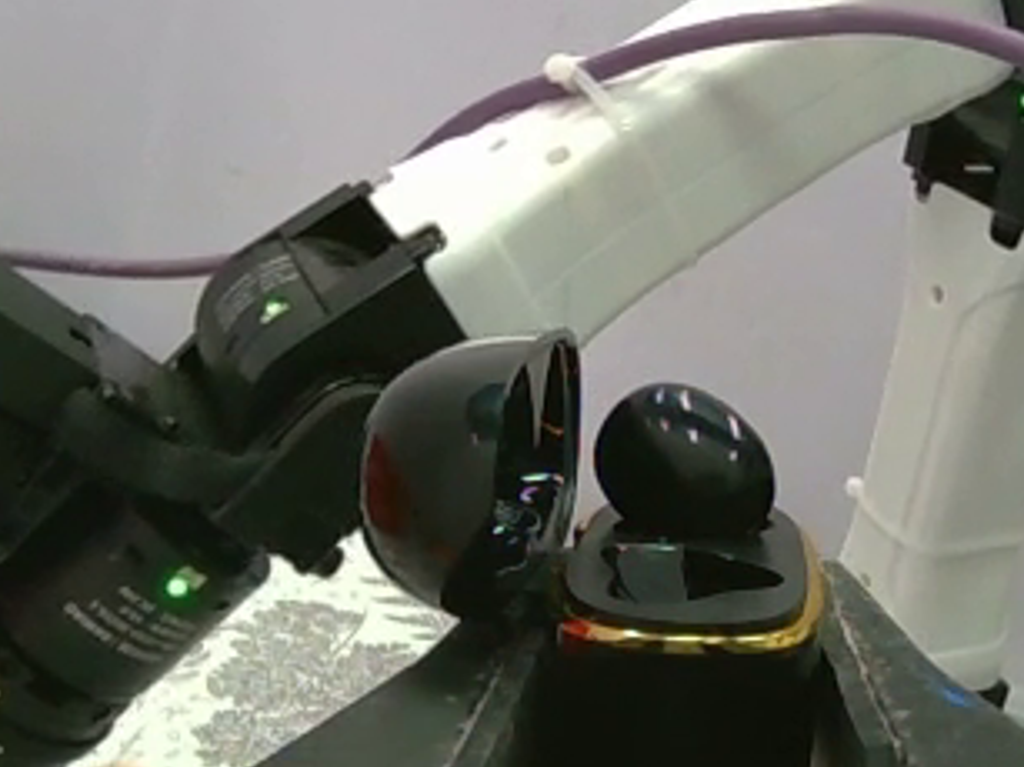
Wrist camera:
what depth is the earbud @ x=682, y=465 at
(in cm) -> 13.2 centimeters or so.
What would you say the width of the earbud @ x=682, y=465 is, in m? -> It's about 0.018 meters across.
